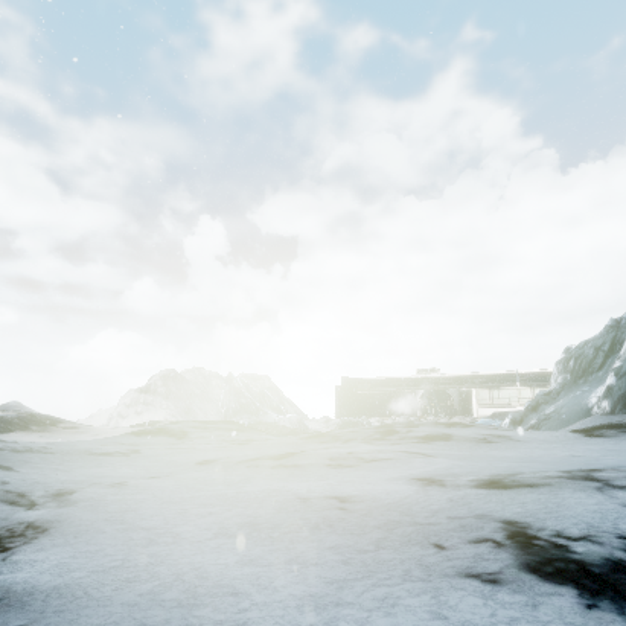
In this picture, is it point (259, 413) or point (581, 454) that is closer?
point (581, 454)

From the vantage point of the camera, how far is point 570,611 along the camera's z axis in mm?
1106

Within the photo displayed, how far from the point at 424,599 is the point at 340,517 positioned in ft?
3.12

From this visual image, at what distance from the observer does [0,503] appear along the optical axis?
2449mm

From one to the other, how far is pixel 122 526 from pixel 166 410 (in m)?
34.3

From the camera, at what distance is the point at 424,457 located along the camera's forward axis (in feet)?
14.3

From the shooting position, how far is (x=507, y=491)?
2293 millimetres

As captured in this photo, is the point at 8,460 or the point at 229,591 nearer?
the point at 229,591

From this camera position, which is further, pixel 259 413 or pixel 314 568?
pixel 259 413

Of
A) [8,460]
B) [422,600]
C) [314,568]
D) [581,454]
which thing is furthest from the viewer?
[581,454]

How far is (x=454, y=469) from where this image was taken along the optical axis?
11.4 ft

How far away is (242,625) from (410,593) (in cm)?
44

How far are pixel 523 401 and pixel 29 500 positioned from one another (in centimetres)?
4789

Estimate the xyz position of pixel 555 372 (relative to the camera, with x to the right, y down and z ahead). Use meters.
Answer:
(8.05, 2.12, 16.27)

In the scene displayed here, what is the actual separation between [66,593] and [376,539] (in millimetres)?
1033

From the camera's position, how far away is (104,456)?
5.66 m

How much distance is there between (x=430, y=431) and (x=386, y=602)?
6.02 meters

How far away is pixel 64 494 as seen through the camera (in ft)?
8.98

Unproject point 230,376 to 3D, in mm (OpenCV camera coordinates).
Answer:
(-7390, 6081, 43122)

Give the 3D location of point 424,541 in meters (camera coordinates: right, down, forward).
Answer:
(0.39, 0.82, 1.67)

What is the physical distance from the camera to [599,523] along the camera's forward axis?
5.51 feet

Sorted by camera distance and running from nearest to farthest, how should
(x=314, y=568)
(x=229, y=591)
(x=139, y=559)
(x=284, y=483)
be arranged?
(x=229, y=591), (x=314, y=568), (x=139, y=559), (x=284, y=483)

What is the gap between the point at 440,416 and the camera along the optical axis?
46618mm
